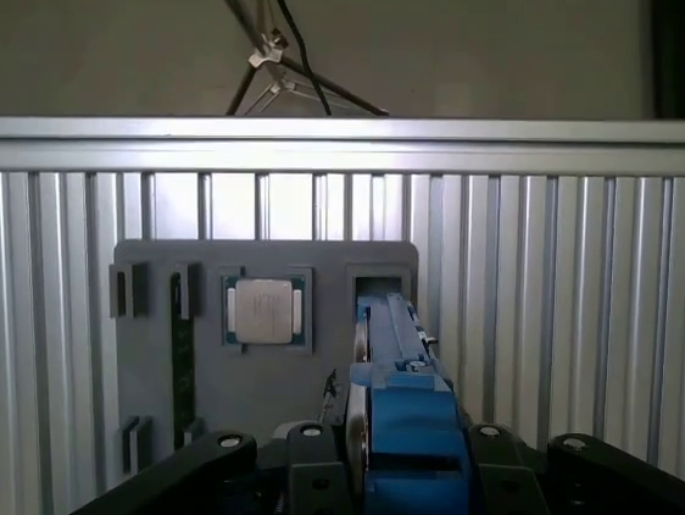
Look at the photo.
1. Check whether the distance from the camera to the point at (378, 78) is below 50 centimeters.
No.
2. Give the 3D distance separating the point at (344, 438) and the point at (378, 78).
105.8 centimeters.
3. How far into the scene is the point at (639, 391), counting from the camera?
33.1 centimeters.
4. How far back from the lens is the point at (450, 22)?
105.5 centimeters.
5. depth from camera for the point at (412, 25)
105.7 centimeters.
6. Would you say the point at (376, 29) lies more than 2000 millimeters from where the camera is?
No.
